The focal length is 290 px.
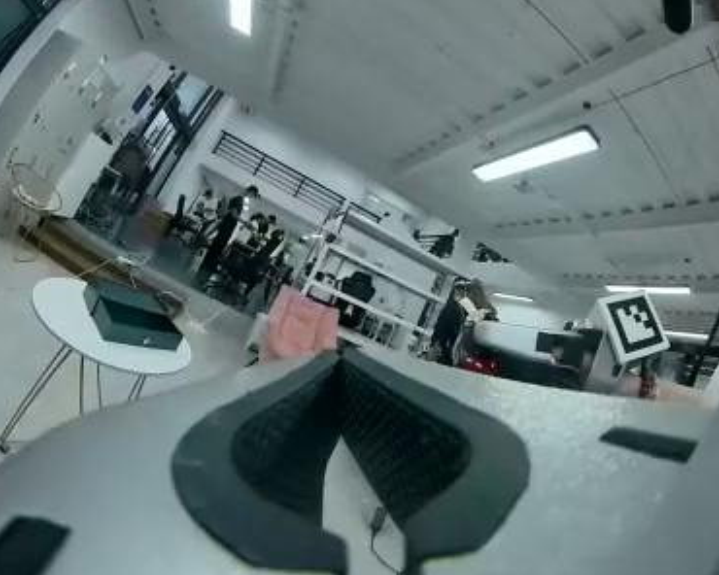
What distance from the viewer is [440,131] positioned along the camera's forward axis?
109.38 inches

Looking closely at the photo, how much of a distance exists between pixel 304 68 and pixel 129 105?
9.792 feet

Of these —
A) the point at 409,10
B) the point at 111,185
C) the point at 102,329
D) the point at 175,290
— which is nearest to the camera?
the point at 102,329

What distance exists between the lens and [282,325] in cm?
270.9

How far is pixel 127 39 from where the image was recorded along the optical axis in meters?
2.114

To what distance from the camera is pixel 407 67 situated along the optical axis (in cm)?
204.4

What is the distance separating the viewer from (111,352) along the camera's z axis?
62.4 cm

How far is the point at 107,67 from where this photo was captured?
214.9cm

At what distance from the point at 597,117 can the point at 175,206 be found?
26.753 feet

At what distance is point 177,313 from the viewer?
116.93 inches

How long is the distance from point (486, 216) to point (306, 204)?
4.308 metres

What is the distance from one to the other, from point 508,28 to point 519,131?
3.511ft

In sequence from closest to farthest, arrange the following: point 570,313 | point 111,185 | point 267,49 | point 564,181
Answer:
1. point 267,49
2. point 564,181
3. point 111,185
4. point 570,313

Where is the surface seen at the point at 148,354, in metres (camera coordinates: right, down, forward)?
(-0.585, 0.220, 0.735)

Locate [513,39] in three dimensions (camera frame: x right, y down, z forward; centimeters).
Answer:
(110.4, -158.0, 140.1)

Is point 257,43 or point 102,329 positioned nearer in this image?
point 102,329

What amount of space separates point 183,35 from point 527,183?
174.12 inches

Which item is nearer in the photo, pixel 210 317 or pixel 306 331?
pixel 306 331

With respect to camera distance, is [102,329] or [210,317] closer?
[102,329]

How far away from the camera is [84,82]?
1.635 m

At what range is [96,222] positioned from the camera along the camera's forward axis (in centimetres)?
300.3

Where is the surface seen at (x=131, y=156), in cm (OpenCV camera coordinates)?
(-396.3, -205.8, 383.8)

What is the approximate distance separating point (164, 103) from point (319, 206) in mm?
4277
